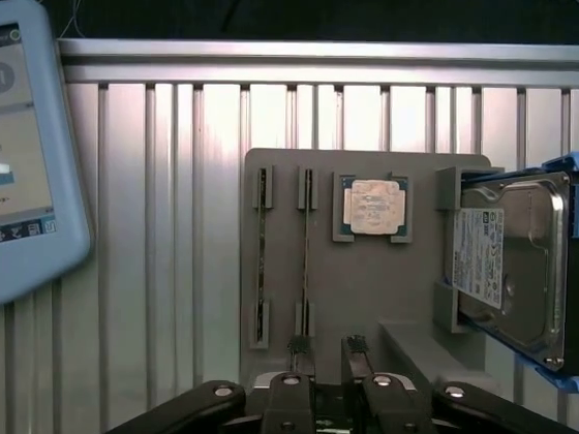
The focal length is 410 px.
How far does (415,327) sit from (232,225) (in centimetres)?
17.4

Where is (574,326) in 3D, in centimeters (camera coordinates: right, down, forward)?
(13.8, 5.3, 19.3)

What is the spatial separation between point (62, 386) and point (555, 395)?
427mm

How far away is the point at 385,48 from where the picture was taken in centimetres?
34.4

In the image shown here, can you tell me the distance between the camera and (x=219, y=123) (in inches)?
13.59

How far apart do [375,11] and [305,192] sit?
1027mm

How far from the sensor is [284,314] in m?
0.338

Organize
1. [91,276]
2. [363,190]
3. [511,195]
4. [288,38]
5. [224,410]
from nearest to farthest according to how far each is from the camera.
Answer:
[224,410], [511,195], [363,190], [91,276], [288,38]

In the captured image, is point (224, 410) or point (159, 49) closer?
point (224, 410)

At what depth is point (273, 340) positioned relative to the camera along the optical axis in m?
0.338

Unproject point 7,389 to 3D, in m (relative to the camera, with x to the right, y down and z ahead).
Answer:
(-0.238, 0.146, 0.348)

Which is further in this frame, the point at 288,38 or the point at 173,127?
the point at 288,38

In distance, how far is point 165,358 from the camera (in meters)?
0.347

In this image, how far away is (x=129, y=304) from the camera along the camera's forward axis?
13.59 inches

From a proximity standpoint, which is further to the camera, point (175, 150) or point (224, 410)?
point (175, 150)

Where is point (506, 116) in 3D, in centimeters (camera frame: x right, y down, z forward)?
(18.8, -8.7, 34.5)

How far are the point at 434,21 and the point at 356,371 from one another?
1.261 meters

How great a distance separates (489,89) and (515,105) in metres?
0.027

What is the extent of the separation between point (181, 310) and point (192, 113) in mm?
167

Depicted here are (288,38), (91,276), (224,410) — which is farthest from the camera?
(288,38)

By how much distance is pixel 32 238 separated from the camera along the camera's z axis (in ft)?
1.017

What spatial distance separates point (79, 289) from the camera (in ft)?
1.131

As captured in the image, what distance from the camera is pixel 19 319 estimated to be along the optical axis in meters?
0.346
